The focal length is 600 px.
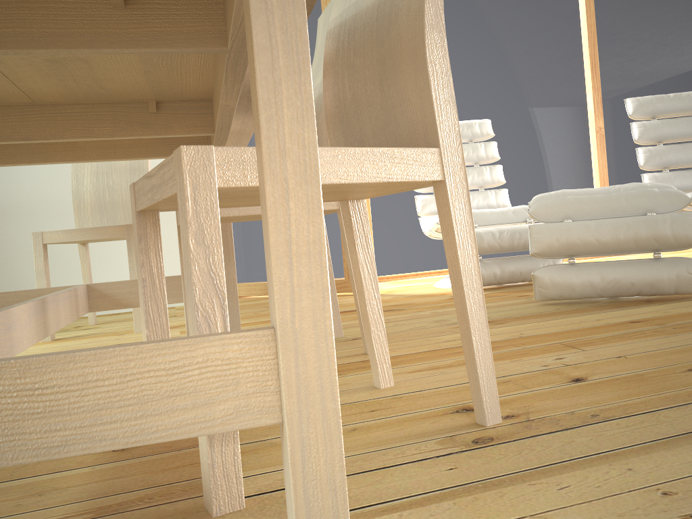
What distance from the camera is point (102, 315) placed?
323 cm

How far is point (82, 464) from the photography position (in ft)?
3.03

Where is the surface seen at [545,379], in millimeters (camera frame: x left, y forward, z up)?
(-394, 1186, -273)

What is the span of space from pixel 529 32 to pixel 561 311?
2.92 meters

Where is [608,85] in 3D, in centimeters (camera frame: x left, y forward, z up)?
(-196, 448, 117)

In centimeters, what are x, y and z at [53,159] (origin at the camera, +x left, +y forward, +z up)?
(93, 190, 26)

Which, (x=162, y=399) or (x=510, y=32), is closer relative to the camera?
(x=162, y=399)

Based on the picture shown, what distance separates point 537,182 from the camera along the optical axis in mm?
4286

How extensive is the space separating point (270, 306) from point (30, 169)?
3.10 metres

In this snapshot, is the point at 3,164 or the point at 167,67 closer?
the point at 167,67

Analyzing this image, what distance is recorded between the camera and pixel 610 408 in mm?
976

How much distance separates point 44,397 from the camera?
0.53 metres

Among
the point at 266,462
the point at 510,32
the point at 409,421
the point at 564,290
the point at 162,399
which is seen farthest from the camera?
the point at 510,32

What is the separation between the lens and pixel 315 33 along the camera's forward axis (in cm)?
322

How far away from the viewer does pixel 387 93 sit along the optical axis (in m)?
1.00

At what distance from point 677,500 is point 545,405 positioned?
369mm

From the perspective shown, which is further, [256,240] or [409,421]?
[256,240]

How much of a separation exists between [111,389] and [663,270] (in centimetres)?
200

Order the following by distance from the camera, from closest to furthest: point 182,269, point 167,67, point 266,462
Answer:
1. point 266,462
2. point 167,67
3. point 182,269

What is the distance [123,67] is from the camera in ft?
4.25

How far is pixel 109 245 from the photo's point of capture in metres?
3.31

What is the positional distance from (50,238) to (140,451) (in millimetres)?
1684

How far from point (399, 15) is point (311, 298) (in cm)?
59
